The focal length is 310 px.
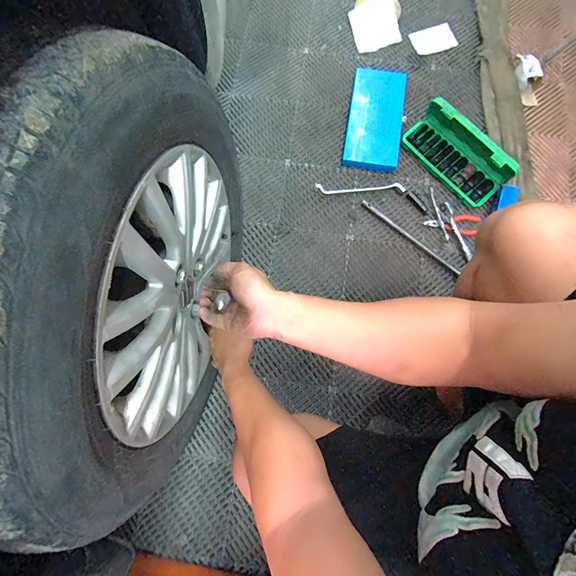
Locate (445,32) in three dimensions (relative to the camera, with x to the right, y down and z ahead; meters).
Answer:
(0.510, -0.827, 1.001)

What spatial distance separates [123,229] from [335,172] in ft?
2.442

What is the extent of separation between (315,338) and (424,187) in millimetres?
710

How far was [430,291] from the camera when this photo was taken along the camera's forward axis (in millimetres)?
837

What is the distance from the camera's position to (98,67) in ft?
0.745

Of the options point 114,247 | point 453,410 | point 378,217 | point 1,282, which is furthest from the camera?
point 378,217

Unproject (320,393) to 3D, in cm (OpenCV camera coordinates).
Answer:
(8.2, 26.4, 77.5)

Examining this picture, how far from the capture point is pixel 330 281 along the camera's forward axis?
0.828 metres

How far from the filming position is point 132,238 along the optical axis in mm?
292

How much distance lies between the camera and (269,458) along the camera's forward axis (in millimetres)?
385

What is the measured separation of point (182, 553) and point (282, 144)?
3.567ft

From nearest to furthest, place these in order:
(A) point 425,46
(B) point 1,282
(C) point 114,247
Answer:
(B) point 1,282 < (C) point 114,247 < (A) point 425,46

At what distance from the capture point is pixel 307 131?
933mm

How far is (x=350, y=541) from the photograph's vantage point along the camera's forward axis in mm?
303

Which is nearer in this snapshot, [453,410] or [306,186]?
[453,410]

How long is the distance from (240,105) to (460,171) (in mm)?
668

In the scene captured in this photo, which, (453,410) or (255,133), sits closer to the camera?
(453,410)

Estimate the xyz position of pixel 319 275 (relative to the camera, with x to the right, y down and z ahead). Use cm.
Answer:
(8.4, -3.4, 83.0)

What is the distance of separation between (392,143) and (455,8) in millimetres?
588

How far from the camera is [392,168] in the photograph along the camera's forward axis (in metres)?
0.867

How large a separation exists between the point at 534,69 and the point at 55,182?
1.318m

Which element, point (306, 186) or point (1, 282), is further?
point (306, 186)

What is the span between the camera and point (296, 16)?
1.034 metres
